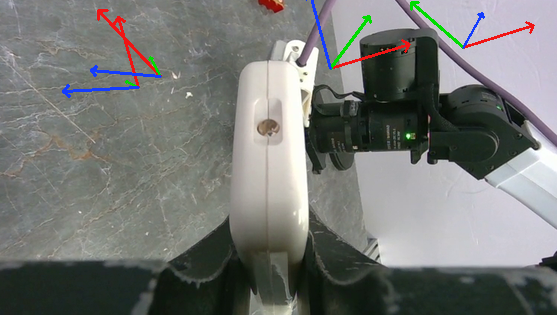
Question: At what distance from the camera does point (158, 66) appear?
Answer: 32.6 cm

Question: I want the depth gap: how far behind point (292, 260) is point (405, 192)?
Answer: 71.4 cm

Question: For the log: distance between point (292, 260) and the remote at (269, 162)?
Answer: 2.5 cm

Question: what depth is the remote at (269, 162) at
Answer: 7.0 cm

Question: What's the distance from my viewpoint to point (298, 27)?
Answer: 61.2 cm

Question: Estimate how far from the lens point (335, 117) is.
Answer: 34.1 cm

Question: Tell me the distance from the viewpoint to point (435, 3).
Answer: 71.1 cm

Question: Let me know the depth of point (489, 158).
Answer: 29.4 cm

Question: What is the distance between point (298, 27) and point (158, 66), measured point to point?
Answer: 36.2 cm

